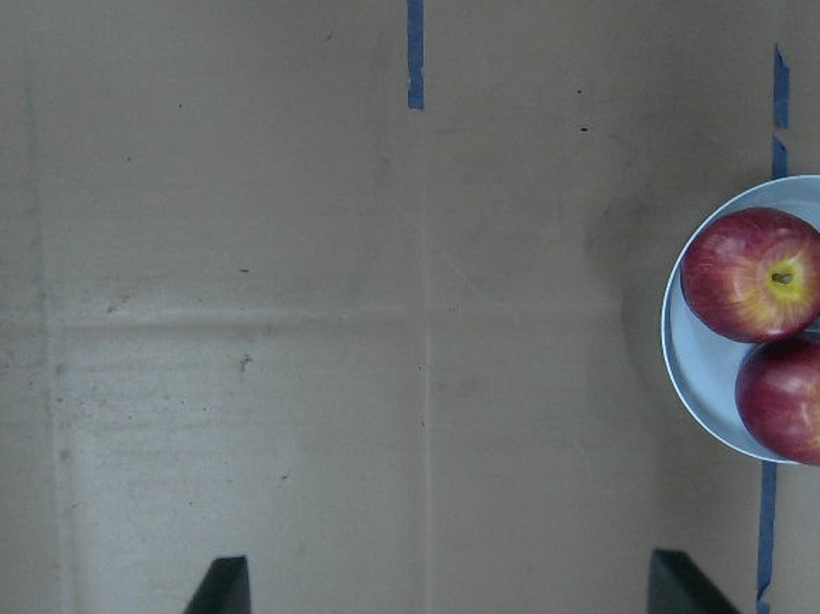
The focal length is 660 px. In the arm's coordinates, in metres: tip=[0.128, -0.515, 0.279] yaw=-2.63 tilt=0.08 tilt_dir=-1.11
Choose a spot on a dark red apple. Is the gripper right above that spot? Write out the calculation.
Dark red apple: at (758, 268)
Going straight down, the gripper lands at: (417, 411)
Gap right in the image: about 0.188 m
Gap up in the image: about 0.086 m
Image right, in the arm's axes = (cos(yaw), sin(yaw)) = (cos(-2.63), sin(-2.63)) = (-0.872, -0.490)
Image up, in the arm's axes = (-sin(yaw), cos(yaw)) = (0.490, -0.872)
Move = gap right * image right + gap up * image up = 0.188 * (-0.872, -0.490) + 0.086 * (0.490, -0.872) = (-0.122, -0.167) m
Target = tip + move = (0.128, -0.515) + (-0.122, -0.167) = (0.006, -0.682) m
Distance to move = sqrt((-0.122)^2 + (-0.167)^2) = 0.207 m
Lined up (within 0.02 m)? 0.207 >= 0.02, so no
